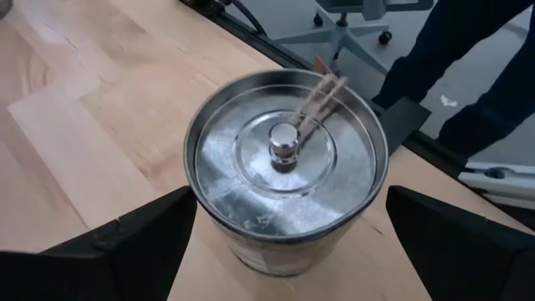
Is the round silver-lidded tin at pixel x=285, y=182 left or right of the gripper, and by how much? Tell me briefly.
About 0.004 m left.
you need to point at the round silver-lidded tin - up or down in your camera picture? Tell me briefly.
Up, in its own frame.
